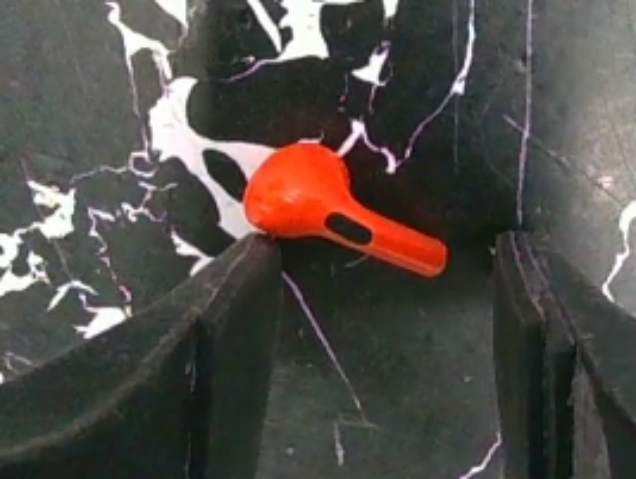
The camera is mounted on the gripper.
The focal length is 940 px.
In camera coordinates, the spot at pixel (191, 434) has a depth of 9.8cm.
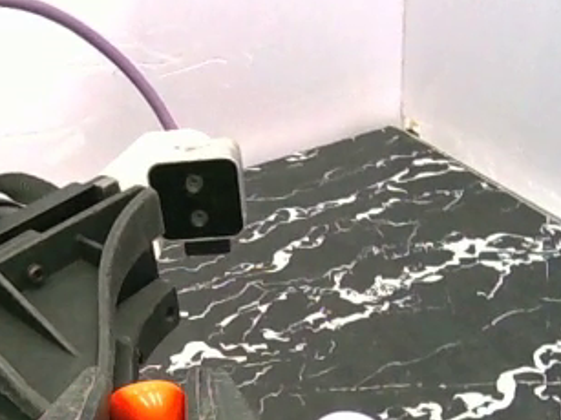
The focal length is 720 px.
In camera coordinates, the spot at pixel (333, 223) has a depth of 68.1cm.
